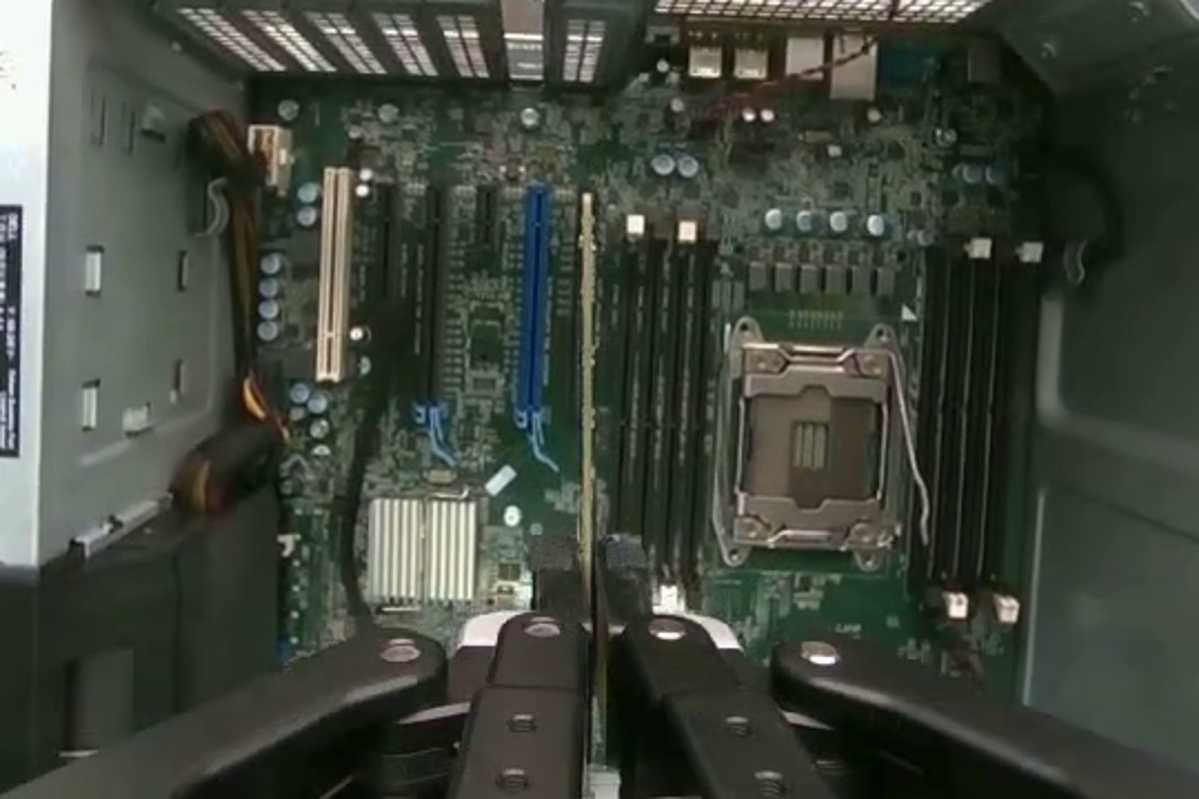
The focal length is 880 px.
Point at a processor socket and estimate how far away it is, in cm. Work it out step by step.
Position in the image: (807, 418)
Endpoints: (805, 550), (814, 346)
Size in the image = √((814 - 805)² + (550 - 346)²) = 204 px
Physical size ≈ 8.4 cm
Distance from the camera = focal length × physical size / size in the image = 880 × 8.4 / 204 = 36.2 cm
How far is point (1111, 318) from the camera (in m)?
0.322
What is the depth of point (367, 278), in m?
0.365
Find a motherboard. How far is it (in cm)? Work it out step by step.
Position in the image: (684, 309)
Endpoints: (261, 352), (1011, 364)
Size in the image = √((1011 - 261)² + (364 - 352)²) = 750 px
Physical size ≈ 31.1 cm
Distance from the camera = focal length × physical size / size in the image = 880 × 31.1 / 750 = 36.5 cm
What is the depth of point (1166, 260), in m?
0.292
